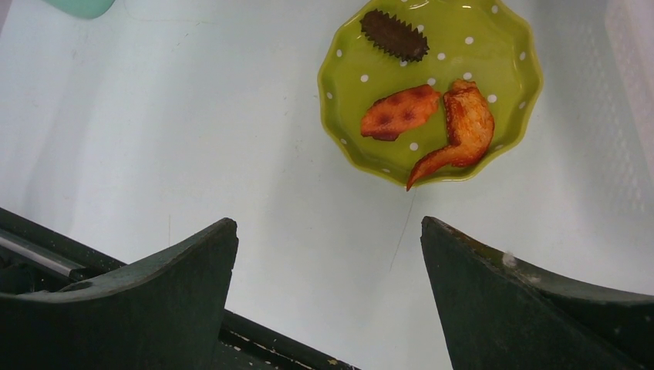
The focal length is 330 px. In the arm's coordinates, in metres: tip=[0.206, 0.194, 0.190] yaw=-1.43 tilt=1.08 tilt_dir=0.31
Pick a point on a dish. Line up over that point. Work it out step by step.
Dish: pixel (497, 65)
Spot straight below the gripper: (387, 234)
Offset right in the image ≈ 0.105 m
Offset up in the image ≈ 0.148 m
Image right, in the arm's axes = (cos(yaw), sin(yaw)) = (cos(-1.43), sin(-1.43)) = (0.140, -0.990)
Image up, in the arm's axes = (-sin(yaw), cos(yaw)) = (0.990, 0.140)
Move = offset right × image right + offset up × image up = 0.105 × (0.140, -0.990) + 0.148 × (0.990, 0.140) = (0.161, -0.083) m
Target = tip + move = (0.206, 0.194) + (0.161, -0.083) = (0.367, 0.111) m
Distance to move = √(0.161² + (-0.083)²) = 0.181 m
Lined up already (within 0.02 m)? 0.181 ≥ 0.02, so no
